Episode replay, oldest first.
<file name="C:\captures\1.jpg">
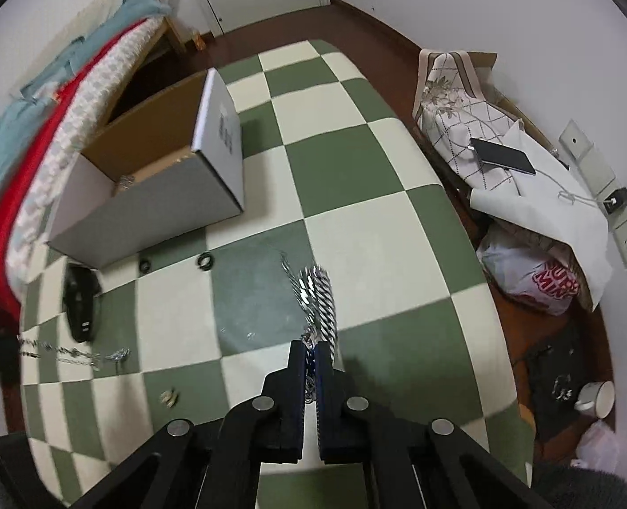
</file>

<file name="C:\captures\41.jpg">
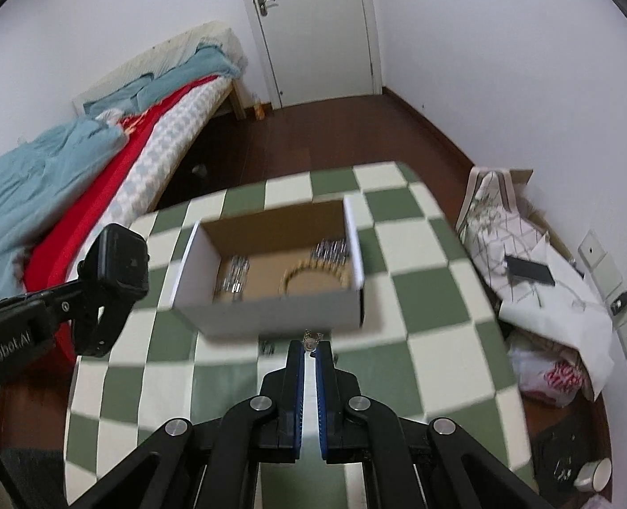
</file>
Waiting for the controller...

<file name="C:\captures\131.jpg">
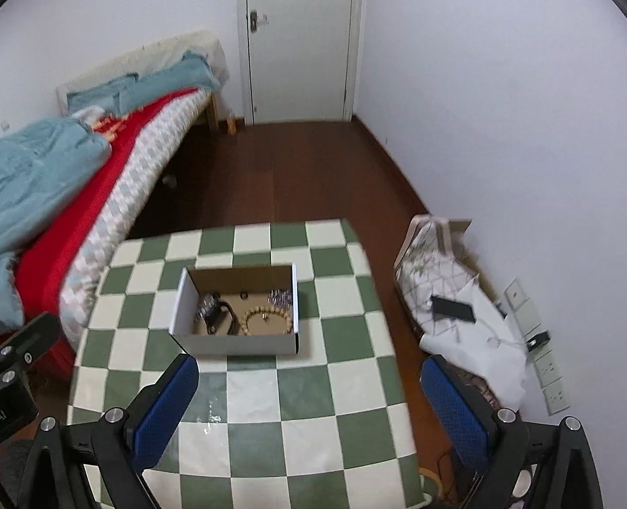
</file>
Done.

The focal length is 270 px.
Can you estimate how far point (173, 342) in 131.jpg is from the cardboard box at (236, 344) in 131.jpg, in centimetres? 13.1
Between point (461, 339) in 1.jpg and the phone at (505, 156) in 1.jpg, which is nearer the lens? point (461, 339) in 1.jpg
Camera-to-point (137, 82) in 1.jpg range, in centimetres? 152.7
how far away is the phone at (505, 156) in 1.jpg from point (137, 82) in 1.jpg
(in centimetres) 241.0
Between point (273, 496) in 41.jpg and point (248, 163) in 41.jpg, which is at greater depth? point (248, 163) in 41.jpg
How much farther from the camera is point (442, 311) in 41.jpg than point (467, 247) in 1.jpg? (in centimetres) 10.1
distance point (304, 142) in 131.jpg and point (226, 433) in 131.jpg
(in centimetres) 198.2
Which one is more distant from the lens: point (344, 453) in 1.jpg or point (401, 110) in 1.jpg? point (401, 110) in 1.jpg
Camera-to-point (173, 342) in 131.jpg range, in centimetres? 39.8
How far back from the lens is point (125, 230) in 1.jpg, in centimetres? 18.1
